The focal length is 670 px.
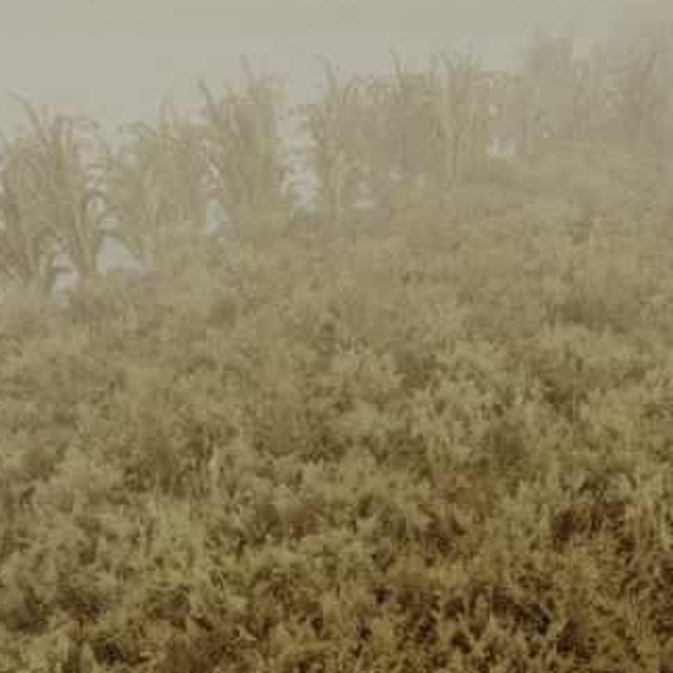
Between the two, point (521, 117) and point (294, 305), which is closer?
point (294, 305)

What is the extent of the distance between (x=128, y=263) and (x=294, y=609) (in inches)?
229

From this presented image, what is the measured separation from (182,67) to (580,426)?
22111 millimetres

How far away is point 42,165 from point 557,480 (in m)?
6.33

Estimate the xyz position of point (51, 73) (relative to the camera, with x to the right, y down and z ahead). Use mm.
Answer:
(-9048, -8504, 23066)

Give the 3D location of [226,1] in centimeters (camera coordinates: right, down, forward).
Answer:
(-458, -1455, 2985)

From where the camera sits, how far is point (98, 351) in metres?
5.66

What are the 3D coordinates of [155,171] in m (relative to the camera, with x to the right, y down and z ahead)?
(-2.35, -2.20, 9.33)

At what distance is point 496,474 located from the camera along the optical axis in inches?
184

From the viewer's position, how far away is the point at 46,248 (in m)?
8.71

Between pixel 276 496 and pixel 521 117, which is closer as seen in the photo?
pixel 276 496

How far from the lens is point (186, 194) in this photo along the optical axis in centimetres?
922

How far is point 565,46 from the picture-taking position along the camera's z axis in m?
11.8

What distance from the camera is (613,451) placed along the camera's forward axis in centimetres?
401

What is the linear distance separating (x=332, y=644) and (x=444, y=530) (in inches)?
42.5

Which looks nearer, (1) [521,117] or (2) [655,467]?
(2) [655,467]

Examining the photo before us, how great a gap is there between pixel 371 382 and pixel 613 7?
91.5 ft

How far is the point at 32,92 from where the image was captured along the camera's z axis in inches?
813

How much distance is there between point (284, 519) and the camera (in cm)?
430

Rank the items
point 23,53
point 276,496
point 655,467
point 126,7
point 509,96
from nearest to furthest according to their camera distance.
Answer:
point 655,467 → point 276,496 → point 509,96 → point 23,53 → point 126,7

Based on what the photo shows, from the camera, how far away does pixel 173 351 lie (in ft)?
18.9

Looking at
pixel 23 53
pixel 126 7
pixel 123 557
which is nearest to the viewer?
pixel 123 557

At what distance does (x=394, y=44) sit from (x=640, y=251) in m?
21.7
